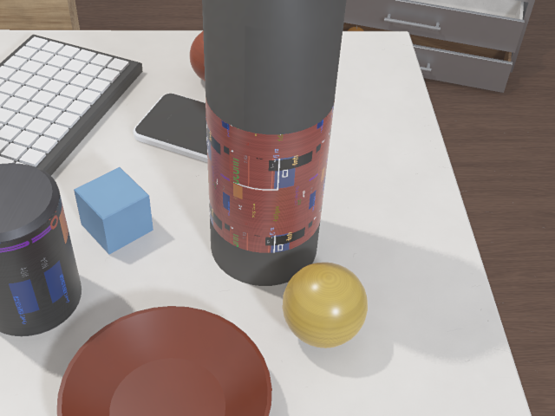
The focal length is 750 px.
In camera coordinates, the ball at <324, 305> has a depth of 20.2 in.
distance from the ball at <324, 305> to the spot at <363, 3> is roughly 72.6 in
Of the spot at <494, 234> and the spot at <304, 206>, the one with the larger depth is the spot at <494, 234>.
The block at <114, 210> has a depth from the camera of 23.0 in.
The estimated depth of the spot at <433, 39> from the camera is 94.4 in.
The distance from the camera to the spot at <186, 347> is 21.2 in.
